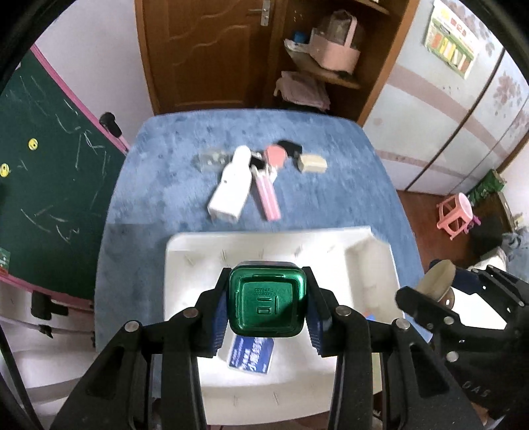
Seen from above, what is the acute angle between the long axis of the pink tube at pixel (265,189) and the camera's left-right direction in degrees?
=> 72 degrees
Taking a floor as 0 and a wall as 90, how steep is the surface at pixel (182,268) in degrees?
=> 86 degrees
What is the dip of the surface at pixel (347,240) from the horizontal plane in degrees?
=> 88 degrees
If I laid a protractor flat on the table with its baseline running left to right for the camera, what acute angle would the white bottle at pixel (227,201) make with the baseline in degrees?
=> 78 degrees
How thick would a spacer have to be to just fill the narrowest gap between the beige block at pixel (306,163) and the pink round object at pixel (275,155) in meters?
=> 0.030 m
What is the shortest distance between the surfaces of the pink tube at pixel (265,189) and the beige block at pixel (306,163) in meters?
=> 0.089 m
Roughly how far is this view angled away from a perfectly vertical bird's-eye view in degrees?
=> 29 degrees
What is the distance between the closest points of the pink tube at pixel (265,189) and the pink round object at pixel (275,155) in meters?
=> 0.029 m
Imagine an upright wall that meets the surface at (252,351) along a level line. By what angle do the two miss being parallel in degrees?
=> 89 degrees
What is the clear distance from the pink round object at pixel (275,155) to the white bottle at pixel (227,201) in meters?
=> 0.032 m
